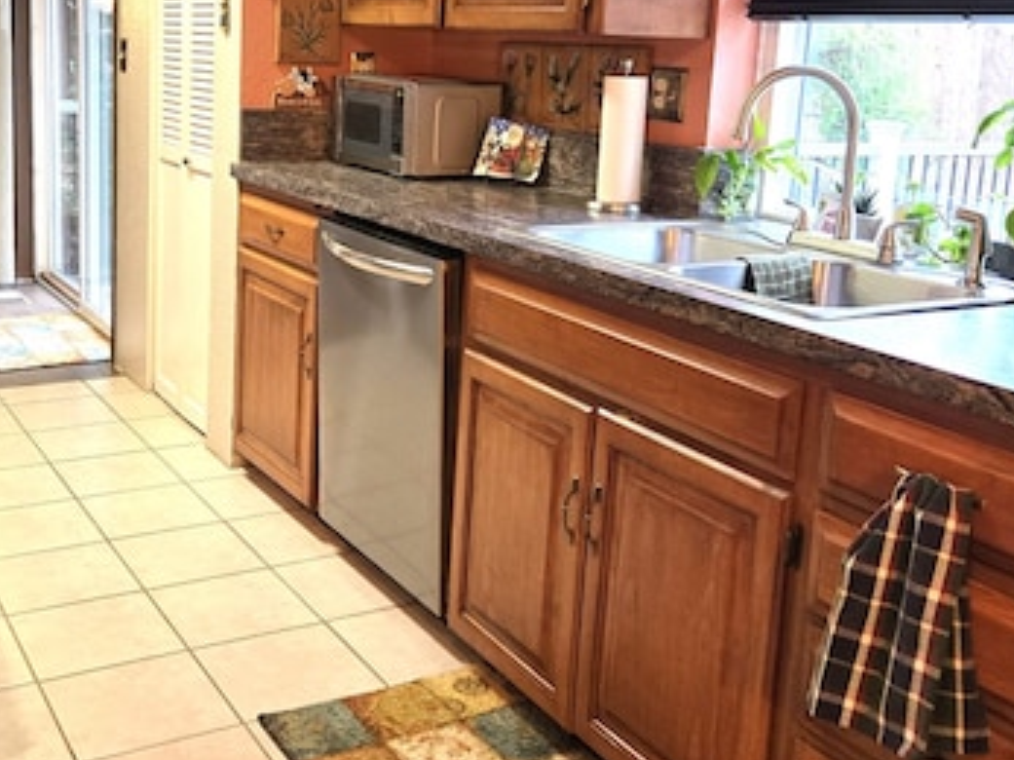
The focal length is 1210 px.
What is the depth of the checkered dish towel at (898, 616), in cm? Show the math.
Edge pixels: (905, 470), (905, 759)
True span ≈ 35.8 cm
Span in pixels = 759 − 470 = 289 px
Depth = focal length × true span / span in pixels = 1210 × 35.8 / 289 = 149.9 cm
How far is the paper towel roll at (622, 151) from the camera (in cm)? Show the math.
Edge pixels: (627, 72), (616, 212)
True span ≈ 32.1 cm
Span in pixels = √((627 − 616)² + (212 − 72)²) = 140 px
Depth = focal length × true span / span in pixels = 1210 × 32.1 / 140 = 277.4 cm
